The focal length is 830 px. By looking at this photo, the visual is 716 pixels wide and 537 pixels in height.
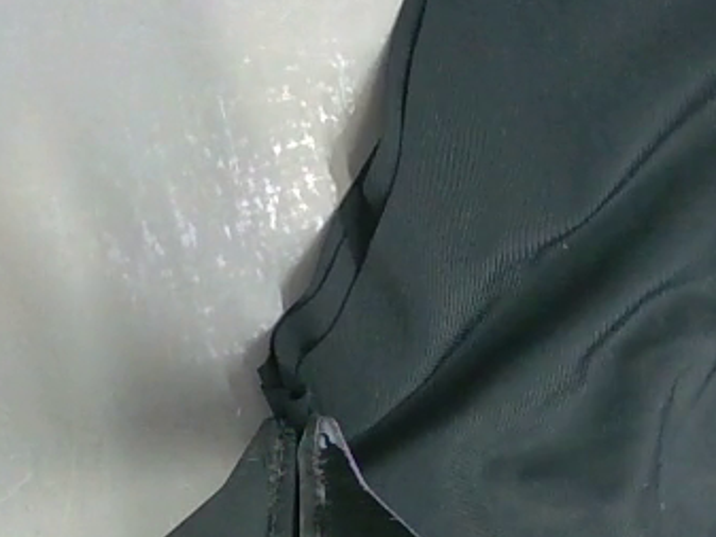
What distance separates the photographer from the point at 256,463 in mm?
116

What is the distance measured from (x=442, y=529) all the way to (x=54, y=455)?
7.6 cm

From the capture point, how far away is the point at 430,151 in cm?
15.2

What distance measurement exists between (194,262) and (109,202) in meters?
0.02

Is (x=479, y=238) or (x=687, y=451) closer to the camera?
(x=479, y=238)

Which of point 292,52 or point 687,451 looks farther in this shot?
point 687,451

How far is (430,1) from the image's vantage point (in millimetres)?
149

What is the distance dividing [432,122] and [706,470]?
102 mm

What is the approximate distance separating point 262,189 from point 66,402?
4.8 centimetres

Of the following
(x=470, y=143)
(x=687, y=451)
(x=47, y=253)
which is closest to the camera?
(x=47, y=253)

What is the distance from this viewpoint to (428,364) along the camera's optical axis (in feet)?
0.51

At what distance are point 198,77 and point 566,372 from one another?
3.57 inches

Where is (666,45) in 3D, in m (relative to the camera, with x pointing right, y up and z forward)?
(0.059, 0.042, 0.167)

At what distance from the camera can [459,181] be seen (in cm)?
15.5

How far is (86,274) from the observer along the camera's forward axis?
132mm

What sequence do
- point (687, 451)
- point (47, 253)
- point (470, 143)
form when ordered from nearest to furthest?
point (47, 253) < point (470, 143) < point (687, 451)

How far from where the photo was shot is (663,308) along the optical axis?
17.6 cm

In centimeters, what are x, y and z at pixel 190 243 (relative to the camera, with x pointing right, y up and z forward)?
(-2.8, 0.4, 13.8)

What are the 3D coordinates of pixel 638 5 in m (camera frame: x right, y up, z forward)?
(0.052, 0.049, 0.164)

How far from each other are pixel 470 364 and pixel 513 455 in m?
0.02

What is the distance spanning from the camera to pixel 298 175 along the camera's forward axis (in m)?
0.14

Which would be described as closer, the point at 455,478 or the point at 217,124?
the point at 217,124

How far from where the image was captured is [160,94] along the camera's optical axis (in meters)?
0.13
